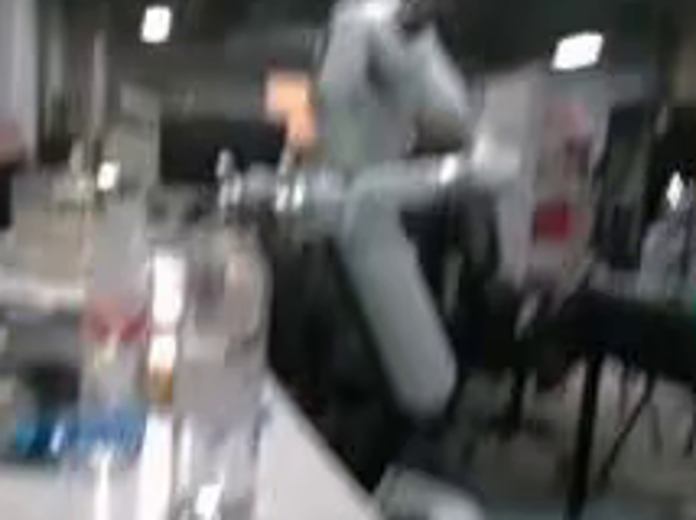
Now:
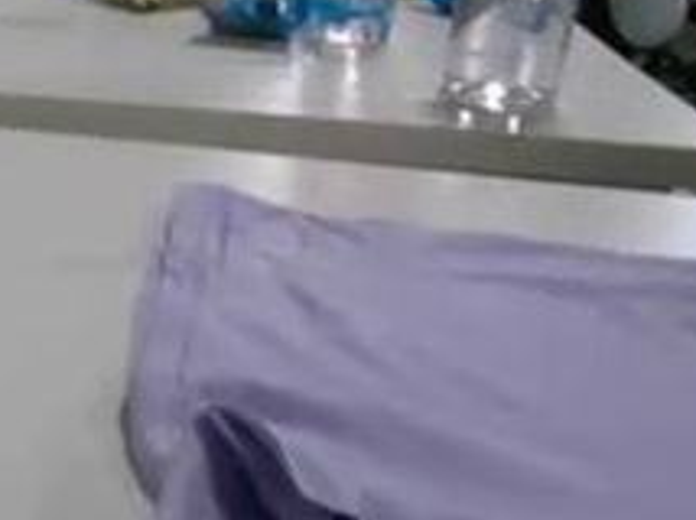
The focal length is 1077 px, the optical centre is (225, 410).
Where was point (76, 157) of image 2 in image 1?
out of view
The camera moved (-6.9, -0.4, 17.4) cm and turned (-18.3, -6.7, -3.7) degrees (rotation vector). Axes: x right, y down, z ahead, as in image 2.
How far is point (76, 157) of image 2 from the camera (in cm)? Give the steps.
Match in image 1: out of view, so can't triangulate
Depth by eye: about 48.9 cm
